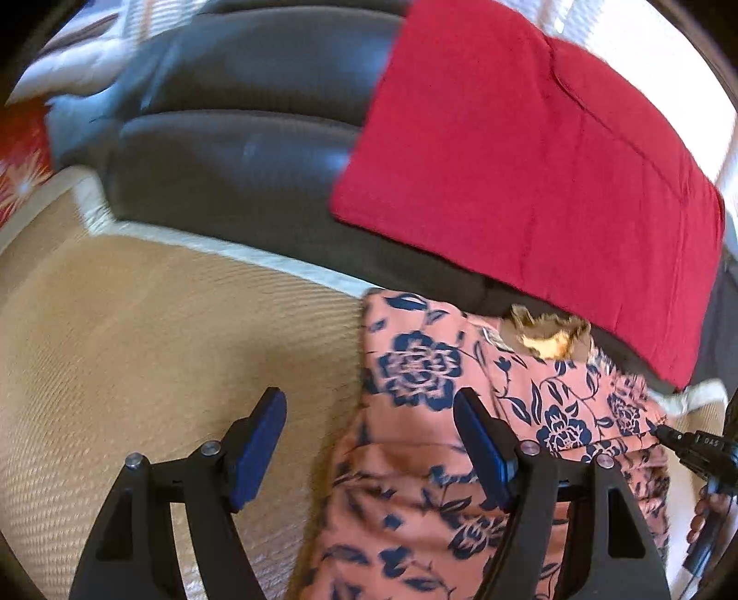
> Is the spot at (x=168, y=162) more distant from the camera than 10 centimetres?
yes
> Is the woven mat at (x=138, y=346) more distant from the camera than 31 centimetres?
no
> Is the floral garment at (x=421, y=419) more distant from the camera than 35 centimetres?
no
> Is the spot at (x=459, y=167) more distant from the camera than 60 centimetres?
no
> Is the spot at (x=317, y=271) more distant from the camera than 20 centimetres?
yes
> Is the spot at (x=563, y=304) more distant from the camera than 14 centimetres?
yes
